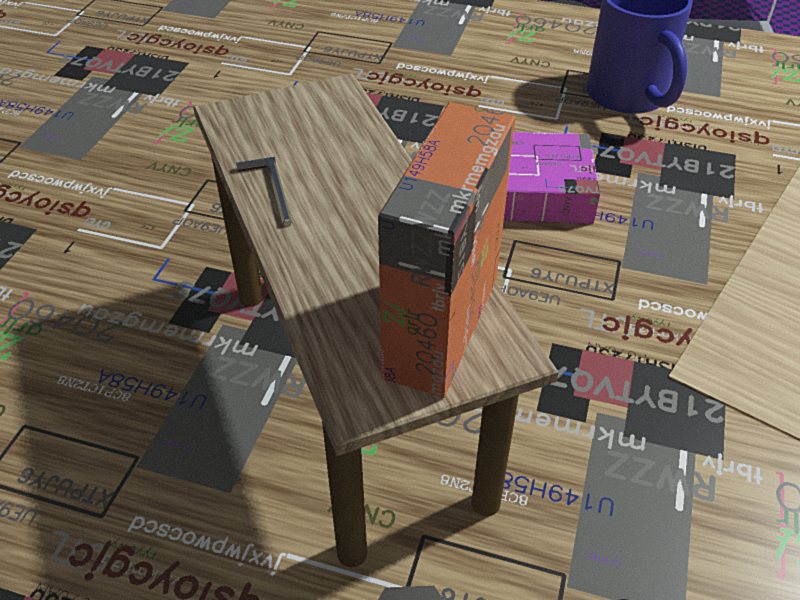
**Let me check the distance from the mug located at (x=639, y=55) to the box located at (x=552, y=179). Give it in mm. Answer in a sentence.**
In the real scene, the mug located at (x=639, y=55) and the box located at (x=552, y=179) are separated by 147 mm, point to point.

**Let me check the distance from the hex key located at (x=275, y=183) to the point at (x=340, y=246). Give it in mm. Answer in a sentence.**
In the real scene, the hex key located at (x=275, y=183) and the point at (x=340, y=246) are separated by 52 mm, point to point.

**Let me check the distance from the point at (x=244, y=591) to the point at (x=473, y=416). Give it in mm. Answer in a sentence.**
In the real scene, the point at (x=244, y=591) and the point at (x=473, y=416) are separated by 153 mm, point to point.

**Let me check the distance from the point at (x=313, y=26) to the point at (x=307, y=165). Give it in mm. Answer in a sentence.**
In the real scene, the point at (x=313, y=26) and the point at (x=307, y=165) are separated by 407 mm, point to point.

